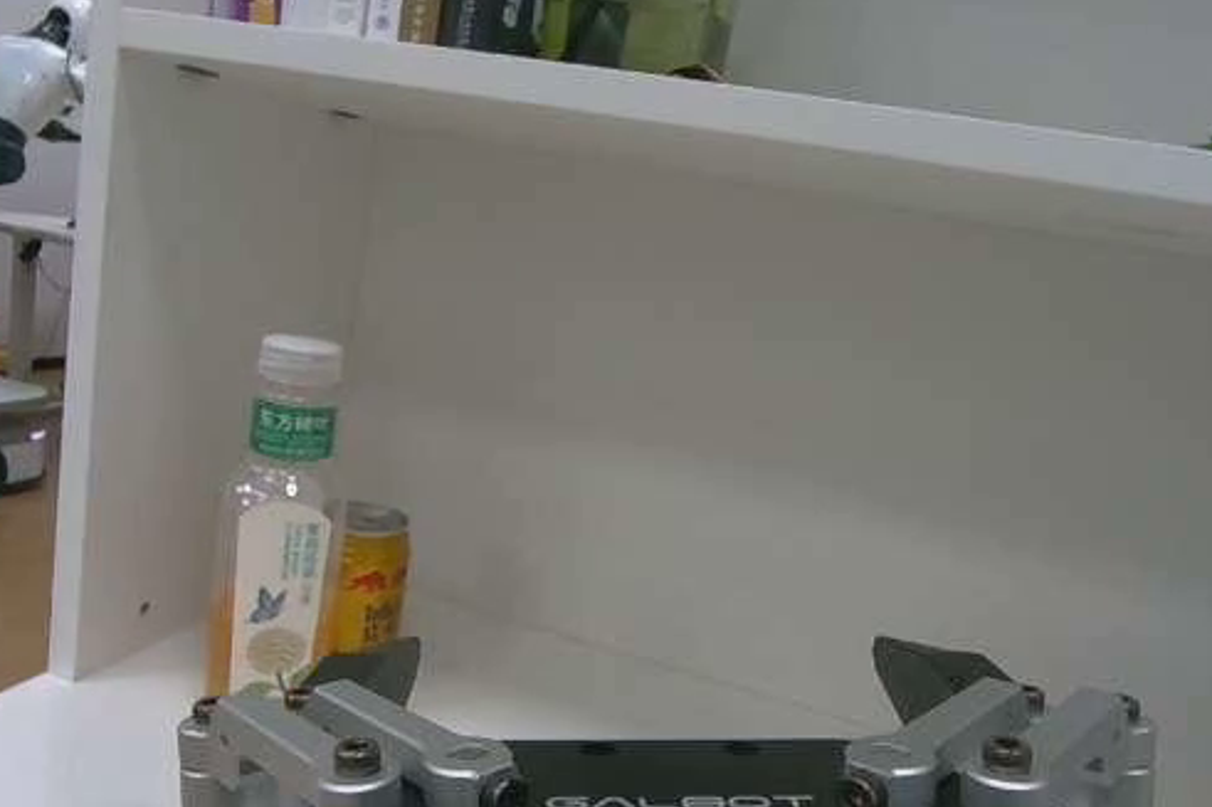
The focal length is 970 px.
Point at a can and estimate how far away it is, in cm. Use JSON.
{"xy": [361, 623], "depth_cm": 57.1}
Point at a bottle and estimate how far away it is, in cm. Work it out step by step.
Pixel: (280, 512)
Edge pixels: (220, 511), (333, 521)
Size in pixels = sqrt((333 - 220)^2 + (521 - 511)^2) = 113 px
Physical size ≈ 5.6 cm
Distance from the camera = focal length * physical size / size in pixels = 970 * 5.6 / 113 = 48.1 cm
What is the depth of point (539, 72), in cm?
39.5
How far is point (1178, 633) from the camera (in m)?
0.570
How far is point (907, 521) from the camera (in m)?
0.609
